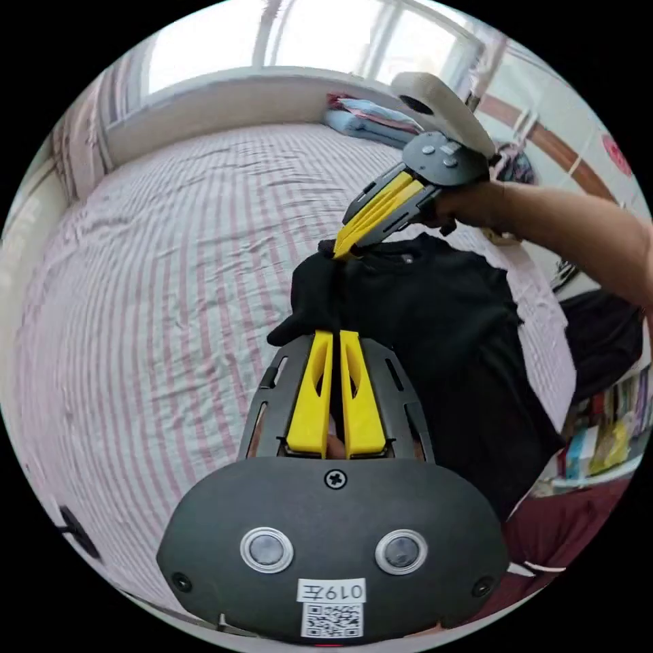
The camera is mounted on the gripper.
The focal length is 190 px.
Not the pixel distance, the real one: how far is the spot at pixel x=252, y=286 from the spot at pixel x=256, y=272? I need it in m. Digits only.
0.033
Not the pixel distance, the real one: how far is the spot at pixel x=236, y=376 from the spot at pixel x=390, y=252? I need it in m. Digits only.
0.388
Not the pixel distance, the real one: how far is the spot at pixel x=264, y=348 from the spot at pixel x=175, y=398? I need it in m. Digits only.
0.171
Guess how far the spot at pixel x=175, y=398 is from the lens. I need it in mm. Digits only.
231
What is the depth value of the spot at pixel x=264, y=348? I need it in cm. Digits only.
28.8
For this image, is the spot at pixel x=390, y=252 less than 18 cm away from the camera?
no
